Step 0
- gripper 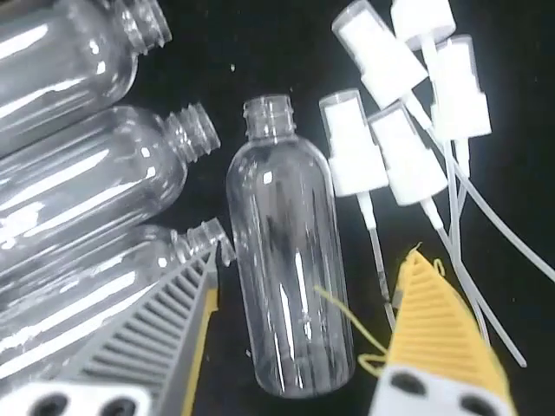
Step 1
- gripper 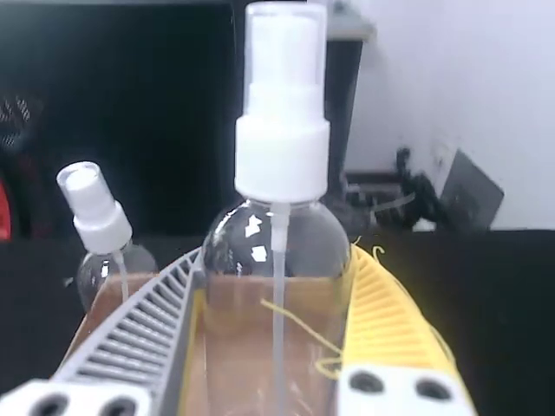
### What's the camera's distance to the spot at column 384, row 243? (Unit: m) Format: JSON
{"answer_m": 0.379}

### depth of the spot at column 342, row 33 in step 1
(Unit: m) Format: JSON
{"answer_m": 1.464}

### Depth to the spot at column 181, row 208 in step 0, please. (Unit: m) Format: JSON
{"answer_m": 0.178}

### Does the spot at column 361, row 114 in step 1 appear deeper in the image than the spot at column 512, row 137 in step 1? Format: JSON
{"answer": true}

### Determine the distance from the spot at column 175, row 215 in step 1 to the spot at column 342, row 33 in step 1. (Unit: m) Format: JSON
{"answer_m": 1.141}

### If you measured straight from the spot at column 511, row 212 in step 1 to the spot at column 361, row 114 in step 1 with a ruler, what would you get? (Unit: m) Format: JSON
{"answer_m": 0.857}

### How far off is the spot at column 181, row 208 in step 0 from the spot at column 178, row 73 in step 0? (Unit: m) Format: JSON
{"answer_m": 0.060}

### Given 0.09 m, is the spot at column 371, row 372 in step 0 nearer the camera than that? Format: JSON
{"answer": false}

